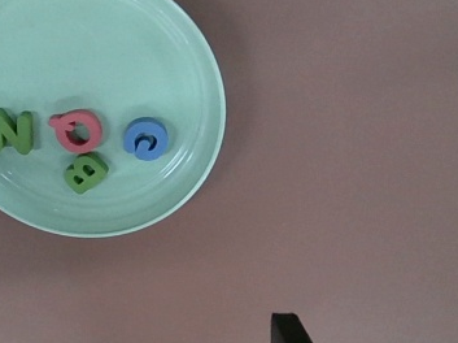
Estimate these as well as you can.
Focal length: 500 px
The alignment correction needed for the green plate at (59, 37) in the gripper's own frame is 5.3 centimetres to the left and 10.8 centimetres up.
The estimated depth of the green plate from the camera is 33.8 centimetres.
